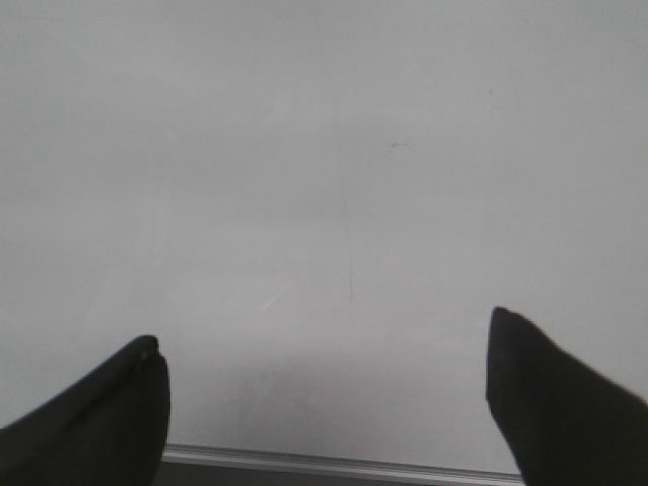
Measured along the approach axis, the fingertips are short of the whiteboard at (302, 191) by 18 cm.
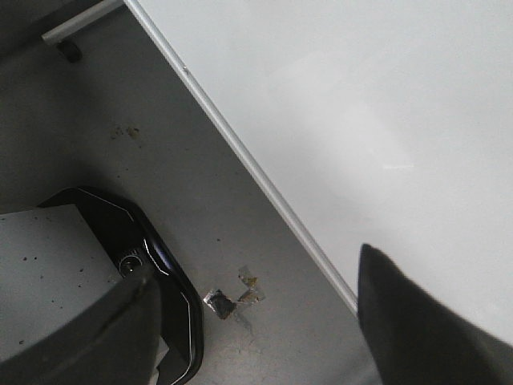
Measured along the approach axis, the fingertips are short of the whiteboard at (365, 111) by 20 cm.
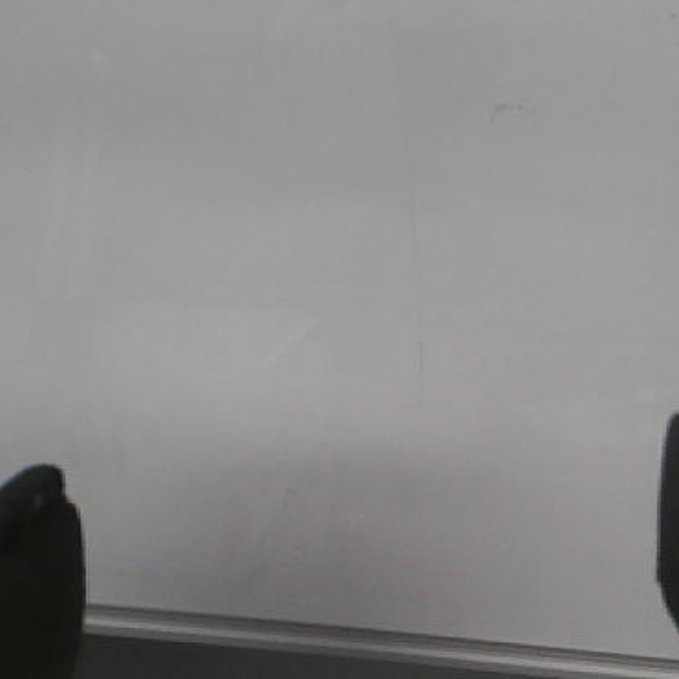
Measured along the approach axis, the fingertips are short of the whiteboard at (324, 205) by 19 cm.
